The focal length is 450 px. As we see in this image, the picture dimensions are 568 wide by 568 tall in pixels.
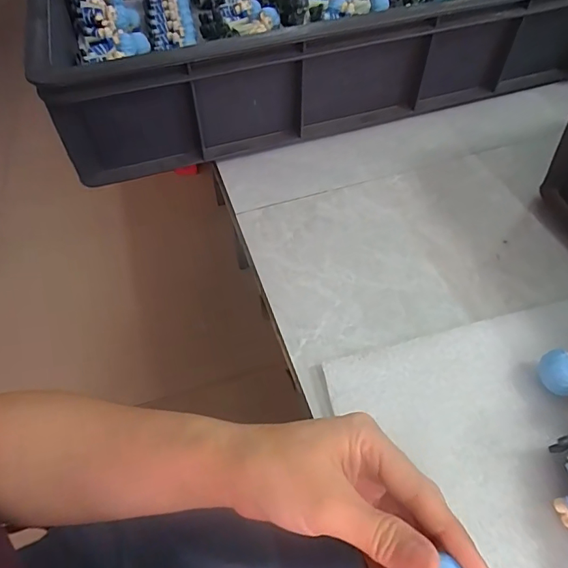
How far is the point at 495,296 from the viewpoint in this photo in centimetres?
36.1

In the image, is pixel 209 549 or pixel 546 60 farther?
pixel 546 60

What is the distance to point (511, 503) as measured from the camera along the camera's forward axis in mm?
276

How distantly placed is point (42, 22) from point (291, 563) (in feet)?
1.708

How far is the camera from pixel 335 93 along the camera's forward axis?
442 mm

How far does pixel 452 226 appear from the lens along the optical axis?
16.17 inches

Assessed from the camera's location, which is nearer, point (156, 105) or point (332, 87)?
point (156, 105)

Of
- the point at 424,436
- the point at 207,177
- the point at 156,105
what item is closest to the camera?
the point at 424,436

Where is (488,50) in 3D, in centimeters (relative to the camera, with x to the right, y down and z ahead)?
(21.8, -25.0, 46.5)

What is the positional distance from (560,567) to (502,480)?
1.80 inches

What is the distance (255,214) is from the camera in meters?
0.413

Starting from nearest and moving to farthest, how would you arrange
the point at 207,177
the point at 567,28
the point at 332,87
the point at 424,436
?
the point at 424,436 < the point at 332,87 < the point at 567,28 < the point at 207,177

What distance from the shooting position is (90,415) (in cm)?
28.6

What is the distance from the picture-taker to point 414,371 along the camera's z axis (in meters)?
0.321

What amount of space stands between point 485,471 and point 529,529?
34mm

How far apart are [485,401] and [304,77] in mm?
308

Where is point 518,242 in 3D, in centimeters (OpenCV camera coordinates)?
(20.4, -3.8, 39.5)

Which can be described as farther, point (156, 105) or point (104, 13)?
point (104, 13)

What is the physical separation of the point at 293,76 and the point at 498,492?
1.169ft

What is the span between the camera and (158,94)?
364 mm

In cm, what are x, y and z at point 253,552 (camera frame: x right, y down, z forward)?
(-2.6, 22.1, 39.5)

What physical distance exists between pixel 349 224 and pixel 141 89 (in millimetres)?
212

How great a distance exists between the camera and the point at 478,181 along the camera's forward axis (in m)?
0.442
